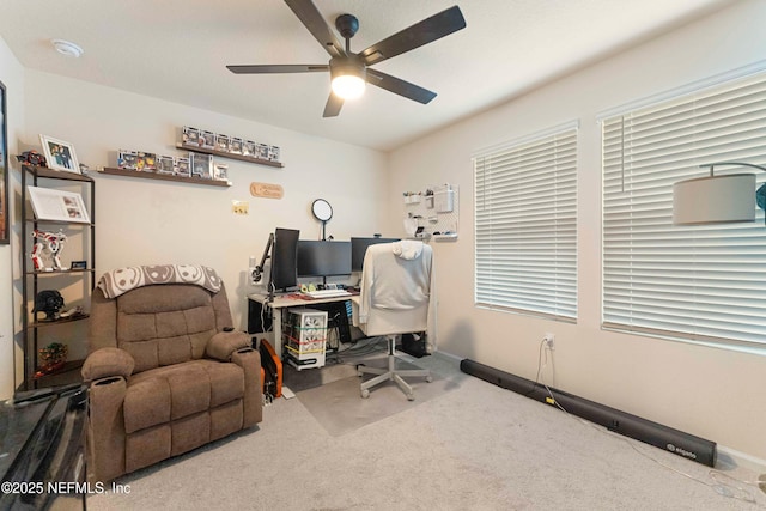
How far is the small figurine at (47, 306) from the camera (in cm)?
217.0
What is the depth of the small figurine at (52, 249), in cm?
220.1
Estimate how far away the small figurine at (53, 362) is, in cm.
225.6
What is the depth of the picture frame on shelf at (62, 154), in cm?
223.0
